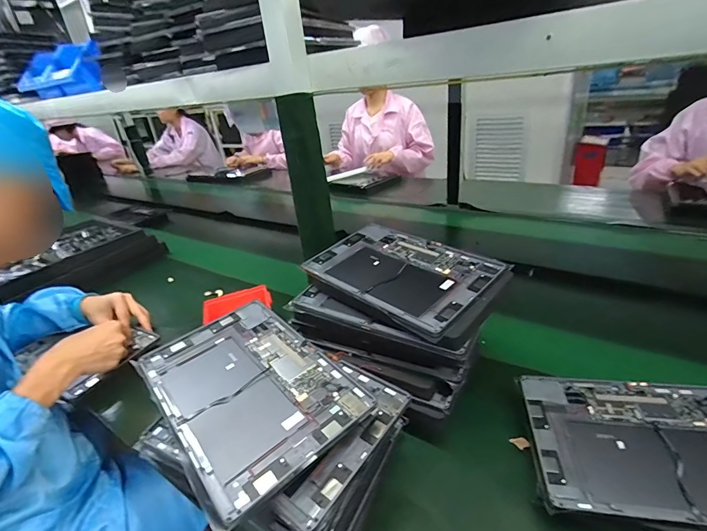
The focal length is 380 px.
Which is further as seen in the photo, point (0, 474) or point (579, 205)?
point (579, 205)

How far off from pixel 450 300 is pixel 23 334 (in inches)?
33.61

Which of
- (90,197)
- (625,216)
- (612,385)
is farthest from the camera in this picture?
(90,197)

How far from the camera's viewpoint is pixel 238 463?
34.3cm

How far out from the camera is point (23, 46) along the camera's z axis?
1177mm

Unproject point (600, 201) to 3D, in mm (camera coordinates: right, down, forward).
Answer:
(693, -180, 1057)

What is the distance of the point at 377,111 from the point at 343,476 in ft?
5.35

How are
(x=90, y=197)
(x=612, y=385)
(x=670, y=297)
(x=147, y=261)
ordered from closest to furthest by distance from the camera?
(x=612, y=385)
(x=670, y=297)
(x=147, y=261)
(x=90, y=197)

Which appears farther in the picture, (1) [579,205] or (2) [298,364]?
(1) [579,205]

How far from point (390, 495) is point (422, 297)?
0.24m

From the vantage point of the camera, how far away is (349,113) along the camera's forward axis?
1.73 meters

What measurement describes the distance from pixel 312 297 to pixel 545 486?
1.186ft

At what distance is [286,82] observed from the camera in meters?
0.55

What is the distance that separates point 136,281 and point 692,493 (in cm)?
110.8

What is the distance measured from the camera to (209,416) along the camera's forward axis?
0.39 meters

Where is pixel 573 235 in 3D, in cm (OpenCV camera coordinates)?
(55.4, -7.6, 94.5)

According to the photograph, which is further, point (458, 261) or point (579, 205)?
point (579, 205)

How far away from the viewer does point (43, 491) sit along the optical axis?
21.33 inches

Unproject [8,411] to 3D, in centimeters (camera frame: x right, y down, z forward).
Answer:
(-45.1, 19.2, 49.3)

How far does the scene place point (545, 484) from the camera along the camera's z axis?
1.254ft

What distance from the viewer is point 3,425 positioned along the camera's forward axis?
1.574ft

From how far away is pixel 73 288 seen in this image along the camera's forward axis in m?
0.81

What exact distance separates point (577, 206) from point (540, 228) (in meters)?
0.16
